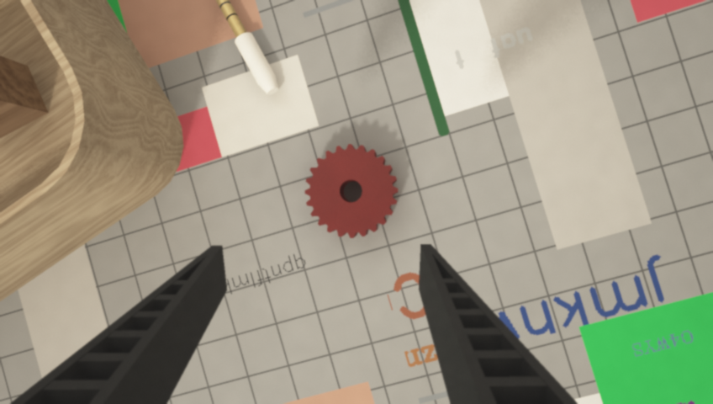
Check whether the gear near <335, 184> sits less than 20 cm away from the jaw tips. Write 1 for yes and 0 for no. -> 1
Check whether the plug near <250, 50> sits less than 20 cm away from the jaw tips. Write 1 for yes and 0 for no. -> 1
Check whether the spot at pixel <385, 235> sits less than 20 cm away from the jaw tips. Write 1 for yes and 0 for no. -> 1
Check whether the spot at pixel <379, 63> sits less than 24 cm away from the jaw tips. Write 1 for yes and 0 for no. -> 1
Check whether the spot at pixel <61, 100> sits less than 40 cm away from the jaw tips. Write 1 for yes and 0 for no. -> 1
